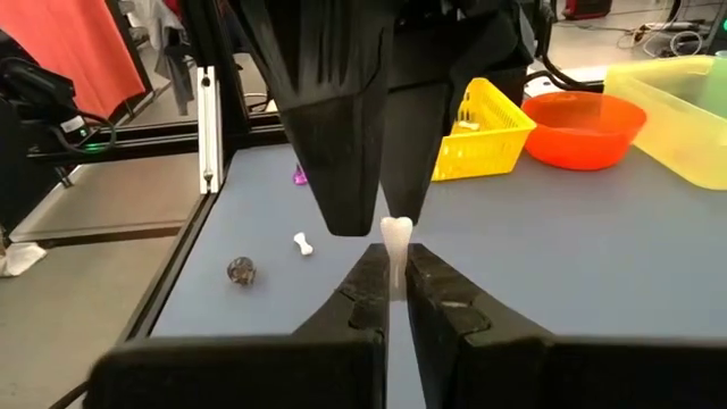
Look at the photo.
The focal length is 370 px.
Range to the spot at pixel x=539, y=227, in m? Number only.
0.318

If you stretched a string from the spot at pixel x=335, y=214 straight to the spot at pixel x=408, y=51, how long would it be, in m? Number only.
0.074

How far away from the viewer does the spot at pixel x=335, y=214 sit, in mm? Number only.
103

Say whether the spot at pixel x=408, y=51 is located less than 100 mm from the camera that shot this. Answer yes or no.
No

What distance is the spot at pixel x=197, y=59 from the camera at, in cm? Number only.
43.4

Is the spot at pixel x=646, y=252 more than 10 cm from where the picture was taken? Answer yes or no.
Yes

